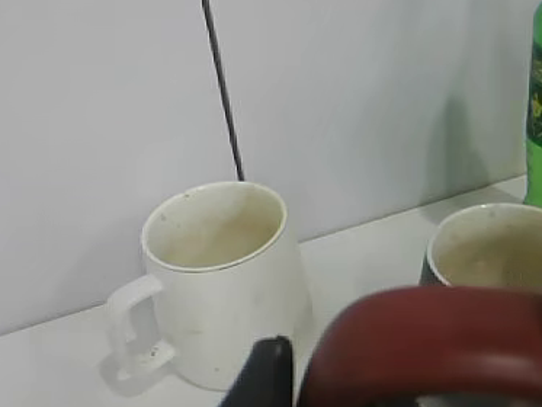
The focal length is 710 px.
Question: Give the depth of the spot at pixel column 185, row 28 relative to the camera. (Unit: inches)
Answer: Estimated at 16 in.

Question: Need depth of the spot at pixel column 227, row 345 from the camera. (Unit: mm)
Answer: Approximately 388 mm.

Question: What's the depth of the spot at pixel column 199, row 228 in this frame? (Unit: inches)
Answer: 17 in.

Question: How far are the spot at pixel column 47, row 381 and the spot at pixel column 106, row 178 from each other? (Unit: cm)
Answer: 13 cm

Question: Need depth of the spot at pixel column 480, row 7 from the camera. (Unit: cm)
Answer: Roughly 46 cm from the viewpoint.

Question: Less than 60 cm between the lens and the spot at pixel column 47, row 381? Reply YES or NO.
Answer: YES

